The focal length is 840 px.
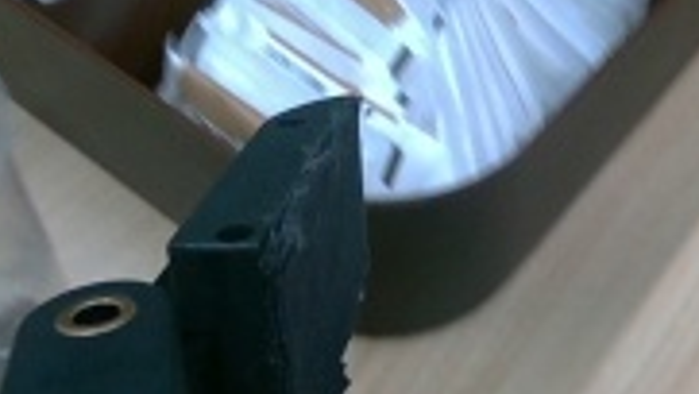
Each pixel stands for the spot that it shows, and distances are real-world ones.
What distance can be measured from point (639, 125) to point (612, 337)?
7.4cm

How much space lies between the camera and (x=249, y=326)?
81mm

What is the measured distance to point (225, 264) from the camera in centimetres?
7.9

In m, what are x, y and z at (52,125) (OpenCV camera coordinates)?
(-0.085, -0.021, 0.266)

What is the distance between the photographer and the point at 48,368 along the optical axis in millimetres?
74

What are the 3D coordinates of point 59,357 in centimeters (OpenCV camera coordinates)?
(-2.3, 1.3, 7.5)

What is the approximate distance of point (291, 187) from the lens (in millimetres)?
88

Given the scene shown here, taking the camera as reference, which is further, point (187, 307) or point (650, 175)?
point (650, 175)

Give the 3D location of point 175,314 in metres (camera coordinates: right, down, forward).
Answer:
(-0.015, 0.011, 0.080)

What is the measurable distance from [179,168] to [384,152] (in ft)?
0.16

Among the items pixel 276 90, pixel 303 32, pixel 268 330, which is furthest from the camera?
pixel 303 32

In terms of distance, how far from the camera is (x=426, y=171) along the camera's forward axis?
0.21m

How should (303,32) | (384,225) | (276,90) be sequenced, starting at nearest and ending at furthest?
(384,225) < (276,90) < (303,32)

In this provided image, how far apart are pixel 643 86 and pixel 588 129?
0.115 feet

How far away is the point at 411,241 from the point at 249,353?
10.6cm

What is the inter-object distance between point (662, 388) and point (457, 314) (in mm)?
57

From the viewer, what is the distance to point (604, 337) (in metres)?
0.22

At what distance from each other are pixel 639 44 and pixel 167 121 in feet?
0.38

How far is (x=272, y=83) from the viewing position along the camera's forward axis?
0.22 meters

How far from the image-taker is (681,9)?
22.2 cm

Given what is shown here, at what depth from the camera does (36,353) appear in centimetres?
7.6

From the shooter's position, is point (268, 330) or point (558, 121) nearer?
point (268, 330)

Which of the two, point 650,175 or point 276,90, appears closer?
point 276,90
